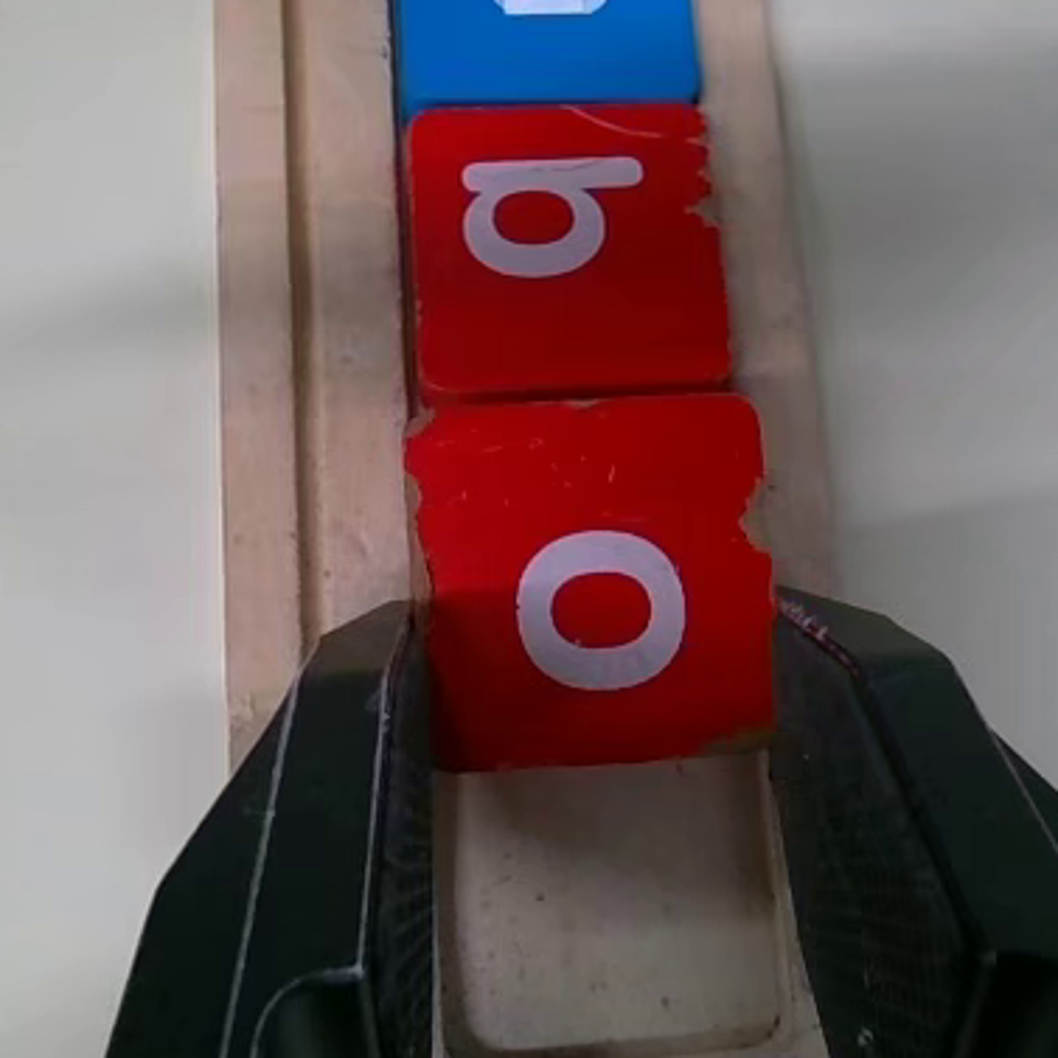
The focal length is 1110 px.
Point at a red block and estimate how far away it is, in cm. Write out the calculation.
Position in the image: (604, 601)
Edges: (579, 404), (610, 762)
Size in pixels = sqrt((610 - 579)^2 + (762 - 404)^2) = 359 px
Physical size ≈ 3.2 cm
Distance from the camera = focal length * physical size / size in pixels = 1110 * 3.2 / 359 = 9.9 cm
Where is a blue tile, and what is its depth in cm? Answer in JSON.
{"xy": [467, 49], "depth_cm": 12.1}
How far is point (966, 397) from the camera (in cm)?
12.6
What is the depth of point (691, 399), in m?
0.101
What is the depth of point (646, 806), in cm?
11.1
